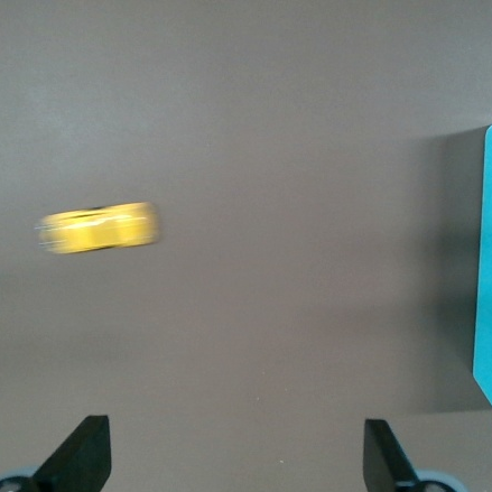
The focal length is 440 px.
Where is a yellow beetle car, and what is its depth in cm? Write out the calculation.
Position in the image: (128, 224)
Endpoints: (39, 236), (157, 221)
Size in pixels = √((157 - 39)² + (236 - 221)²) = 119 px
Real size ≈ 14.1 cm
Depth = focal length · real size / size in pixels = 440 · 14.1 / 119 = 52.1 cm
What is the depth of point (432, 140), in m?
0.47
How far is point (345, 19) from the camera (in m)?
0.44
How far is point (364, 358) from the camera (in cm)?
52.9
